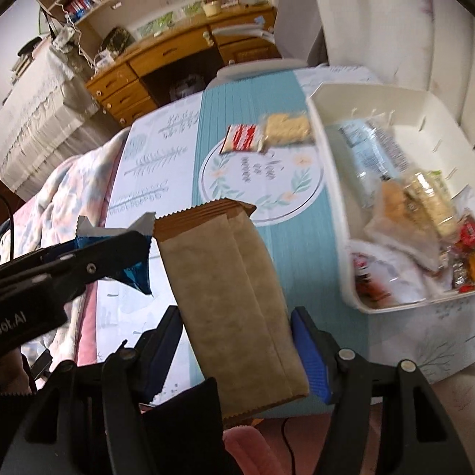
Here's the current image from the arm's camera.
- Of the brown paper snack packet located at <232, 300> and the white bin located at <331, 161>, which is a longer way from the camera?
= white bin
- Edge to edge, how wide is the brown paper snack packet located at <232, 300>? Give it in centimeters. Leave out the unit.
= 5.2
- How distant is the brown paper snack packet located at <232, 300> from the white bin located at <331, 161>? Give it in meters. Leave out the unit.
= 0.175
